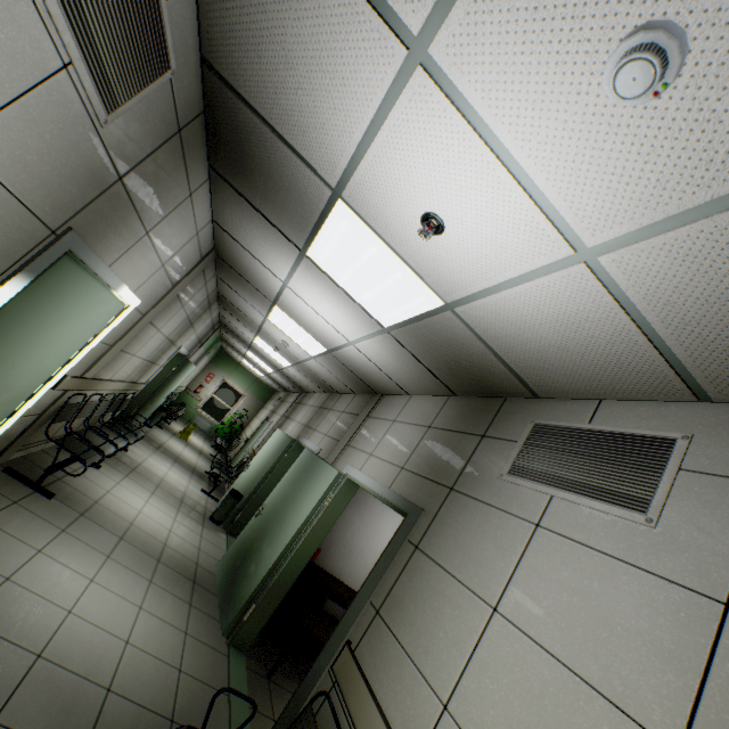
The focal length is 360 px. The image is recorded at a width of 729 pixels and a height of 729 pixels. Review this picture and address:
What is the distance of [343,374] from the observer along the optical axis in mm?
5777

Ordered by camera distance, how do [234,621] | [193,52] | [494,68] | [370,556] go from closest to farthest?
[494,68], [193,52], [234,621], [370,556]

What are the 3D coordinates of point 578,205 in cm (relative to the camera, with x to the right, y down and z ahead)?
(80, -59, 136)

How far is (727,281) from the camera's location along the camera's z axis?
4.13 ft

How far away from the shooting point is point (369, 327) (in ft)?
11.7

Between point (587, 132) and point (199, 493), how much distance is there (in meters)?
8.62

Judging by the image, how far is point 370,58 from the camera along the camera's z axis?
1401mm

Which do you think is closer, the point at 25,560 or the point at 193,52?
the point at 193,52

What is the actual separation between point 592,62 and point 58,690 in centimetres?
397

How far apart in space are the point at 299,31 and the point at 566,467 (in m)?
2.50

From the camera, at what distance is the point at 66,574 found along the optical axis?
3121mm

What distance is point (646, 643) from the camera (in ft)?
4.41

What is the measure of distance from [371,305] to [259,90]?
1665mm

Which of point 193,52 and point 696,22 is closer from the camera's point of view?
point 696,22

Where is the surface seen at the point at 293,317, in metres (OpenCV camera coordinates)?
(-0.96, -0.64, 4.93)

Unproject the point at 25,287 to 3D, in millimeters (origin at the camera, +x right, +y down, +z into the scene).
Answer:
(-2016, -457, 2168)

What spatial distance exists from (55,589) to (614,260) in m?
4.34

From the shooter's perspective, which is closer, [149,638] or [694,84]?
[694,84]

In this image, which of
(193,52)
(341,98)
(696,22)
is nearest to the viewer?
(696,22)

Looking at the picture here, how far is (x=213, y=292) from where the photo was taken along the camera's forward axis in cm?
649

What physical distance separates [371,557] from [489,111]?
531 centimetres

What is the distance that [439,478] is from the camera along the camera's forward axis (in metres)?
2.96

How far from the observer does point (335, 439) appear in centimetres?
563
